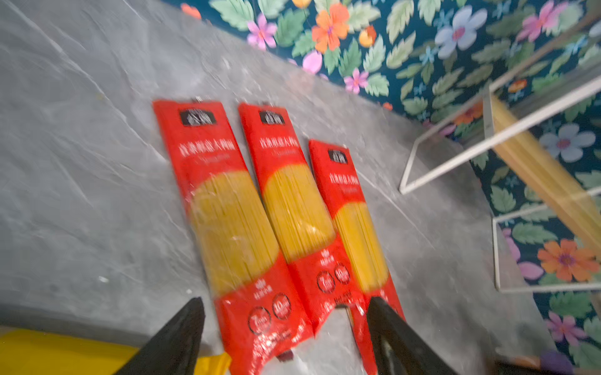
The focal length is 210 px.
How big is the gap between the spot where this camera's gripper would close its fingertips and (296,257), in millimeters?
153

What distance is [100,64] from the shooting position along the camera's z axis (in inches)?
10.23

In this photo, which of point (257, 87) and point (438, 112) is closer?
point (257, 87)

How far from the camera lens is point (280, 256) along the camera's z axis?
0.777 ft

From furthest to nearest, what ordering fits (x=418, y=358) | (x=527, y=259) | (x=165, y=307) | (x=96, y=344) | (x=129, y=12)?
(x=527, y=259), (x=129, y=12), (x=165, y=307), (x=96, y=344), (x=418, y=358)

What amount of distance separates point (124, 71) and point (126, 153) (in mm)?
117

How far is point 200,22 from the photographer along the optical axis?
37.0 cm

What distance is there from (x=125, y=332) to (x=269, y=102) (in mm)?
334

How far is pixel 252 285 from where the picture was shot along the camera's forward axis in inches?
8.17

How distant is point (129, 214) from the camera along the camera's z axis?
0.688 feet

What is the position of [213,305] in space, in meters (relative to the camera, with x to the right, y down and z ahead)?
(-0.076, 0.109, 0.211)

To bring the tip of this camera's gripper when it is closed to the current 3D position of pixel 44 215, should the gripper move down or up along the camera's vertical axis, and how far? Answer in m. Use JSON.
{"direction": "up", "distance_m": 0.030}

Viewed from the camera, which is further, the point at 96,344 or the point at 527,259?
the point at 527,259

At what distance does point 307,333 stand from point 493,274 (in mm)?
485

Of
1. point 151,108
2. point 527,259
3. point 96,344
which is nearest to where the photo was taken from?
point 96,344

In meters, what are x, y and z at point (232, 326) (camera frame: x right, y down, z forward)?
(-0.051, 0.115, 0.189)

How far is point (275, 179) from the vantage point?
27.7 cm

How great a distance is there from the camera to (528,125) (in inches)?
10.42

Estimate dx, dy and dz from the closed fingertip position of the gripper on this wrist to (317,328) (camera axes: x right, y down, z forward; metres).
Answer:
(0.032, 0.089, 0.131)

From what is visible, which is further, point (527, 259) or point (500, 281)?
point (527, 259)

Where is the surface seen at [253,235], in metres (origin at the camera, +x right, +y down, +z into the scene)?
(-0.039, 0.047, 0.232)

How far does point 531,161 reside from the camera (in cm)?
32.5

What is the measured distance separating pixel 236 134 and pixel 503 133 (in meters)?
0.370

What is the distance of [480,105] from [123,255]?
2.810 feet

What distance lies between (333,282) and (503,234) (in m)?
0.598

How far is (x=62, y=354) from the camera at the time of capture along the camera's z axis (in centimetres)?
14.1

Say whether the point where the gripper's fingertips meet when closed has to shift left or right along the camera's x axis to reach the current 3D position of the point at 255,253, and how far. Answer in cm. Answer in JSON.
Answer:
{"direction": "left", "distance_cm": 3.5}
